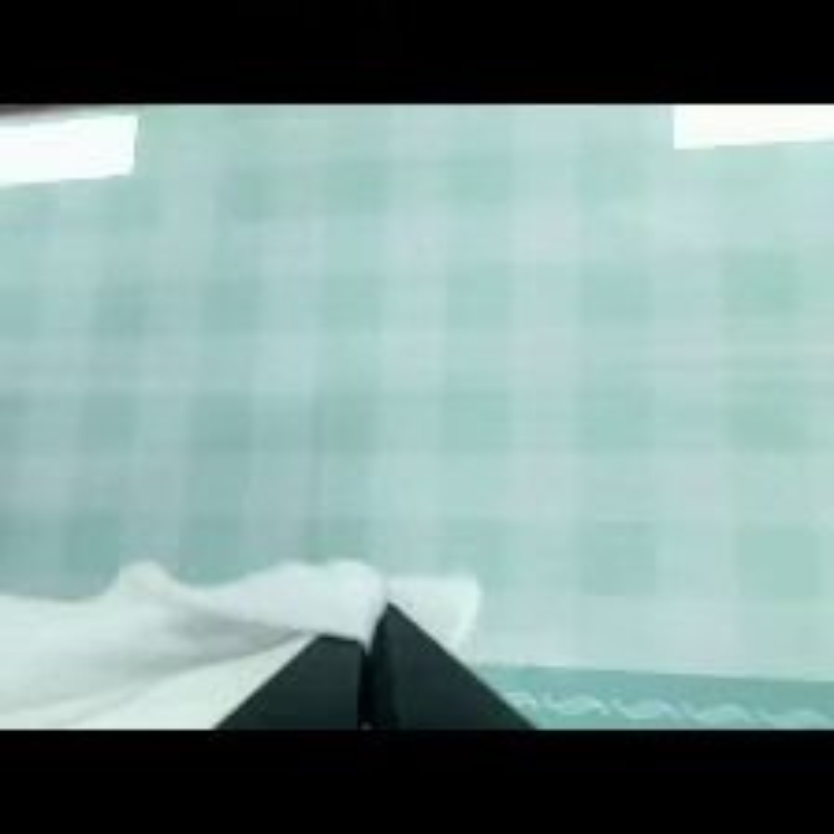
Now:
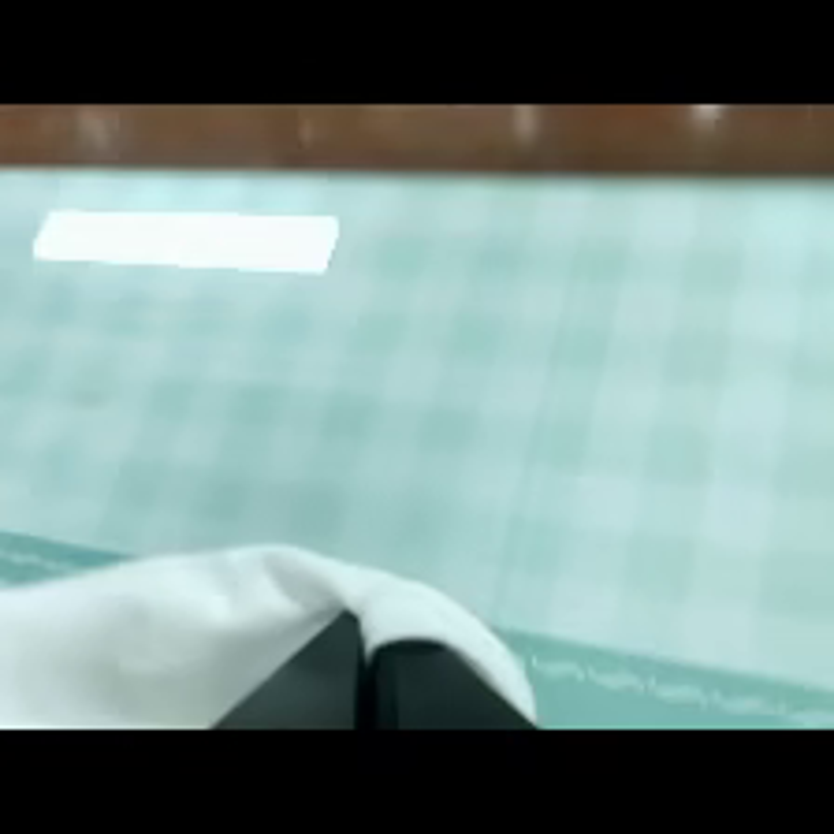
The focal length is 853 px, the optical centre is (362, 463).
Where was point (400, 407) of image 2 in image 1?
[173, 413]
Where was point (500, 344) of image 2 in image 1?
[272, 322]
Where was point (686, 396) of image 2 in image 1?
[477, 355]
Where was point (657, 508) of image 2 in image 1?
[462, 489]
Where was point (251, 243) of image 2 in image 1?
out of view
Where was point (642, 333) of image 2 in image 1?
[422, 287]
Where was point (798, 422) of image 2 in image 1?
[594, 369]
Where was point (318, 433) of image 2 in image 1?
[88, 458]
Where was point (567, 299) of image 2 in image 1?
[337, 258]
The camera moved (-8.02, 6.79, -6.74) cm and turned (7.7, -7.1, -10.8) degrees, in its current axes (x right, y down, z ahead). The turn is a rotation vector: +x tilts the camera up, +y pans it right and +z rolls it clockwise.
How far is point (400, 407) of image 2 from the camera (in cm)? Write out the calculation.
Same point in image 1: (173, 413)
Lens distortion: small
With the camera's turn undone = (173, 413) rotated by (-7.7, 7.1, 10.8) degrees = (283, 503)
Disparity in x = 283 − 400 = -117 px
Pixels from centre = 283 − 362 = -79 px
Depth = (focal length × move right − pixels from centre × move ahead) ÷ disparity = (853 × (-8.02) − (-79) × (-6.74)) ÷ (-117) = (-6841.06 − 532.46) ÷ (-117) = -7373.52 ÷ (-117) = 63.0 cm
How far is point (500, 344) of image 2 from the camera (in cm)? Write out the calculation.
Same point in image 1: (272, 322)
Lens distortion: small
With the camera's turn undone = (272, 322) rotated by (-7.7, 7.1, 10.8) degrees = (395, 433)
Disparity in x = 395 − 500 = -105 px
Pixels from centre = 395 − 362 = 33 px
Depth = (focal length × move right − pixels from centre × move ahead) ÷ disparity = (853 × (-8.02) − 33 × (-6.74)) ÷ (-105) = (-6841.06 − (-222.42)) ÷ (-105) = -6618.64 ÷ (-105) = 63.0 cm
